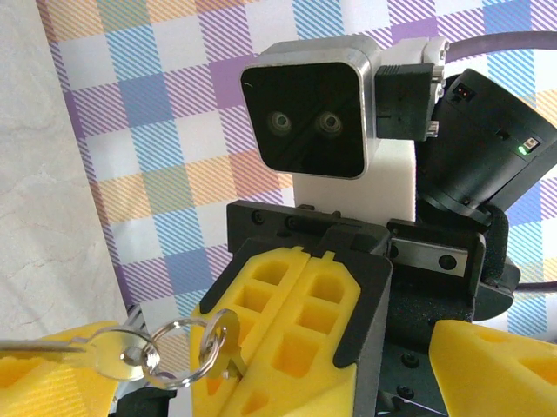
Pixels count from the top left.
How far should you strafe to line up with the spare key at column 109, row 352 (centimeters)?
left: 3.9
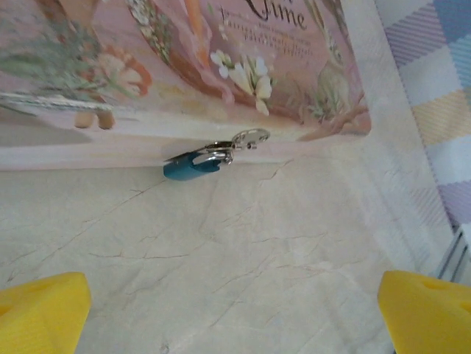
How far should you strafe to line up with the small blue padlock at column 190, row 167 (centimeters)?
left: 2.4
